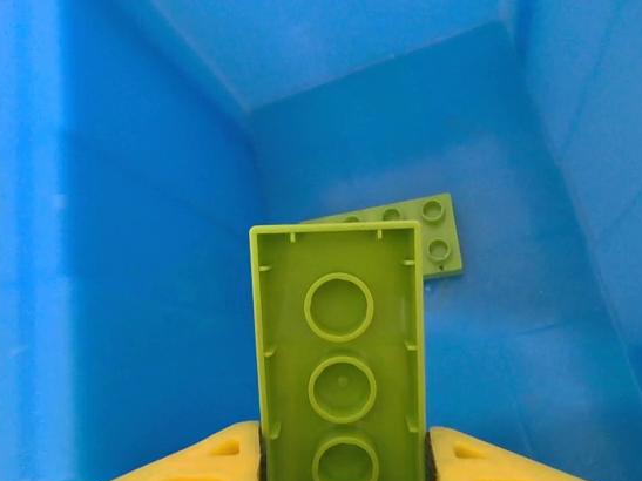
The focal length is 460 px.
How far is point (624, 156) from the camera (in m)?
0.136
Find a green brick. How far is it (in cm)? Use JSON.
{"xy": [432, 211], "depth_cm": 18.1}
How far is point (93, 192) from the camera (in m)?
0.109
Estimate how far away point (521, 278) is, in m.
0.176
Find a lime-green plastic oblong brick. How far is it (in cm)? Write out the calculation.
Position in the image: (338, 288)
Edges: (259, 391), (424, 382)
Apparent span = √((424 - 259)² + (391 - 382)²) = 165 px
Real span ≈ 3.1 cm
Distance from the camera = focal length · real span / apparent span = 460 · 3.1 / 165 = 8.6 cm
